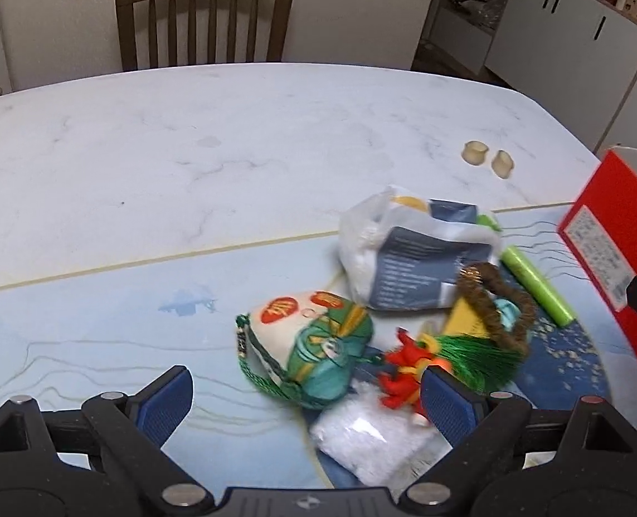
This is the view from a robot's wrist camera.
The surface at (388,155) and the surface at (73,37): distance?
38.5 in
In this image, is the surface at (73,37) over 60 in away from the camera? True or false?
False
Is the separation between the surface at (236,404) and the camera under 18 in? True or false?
True
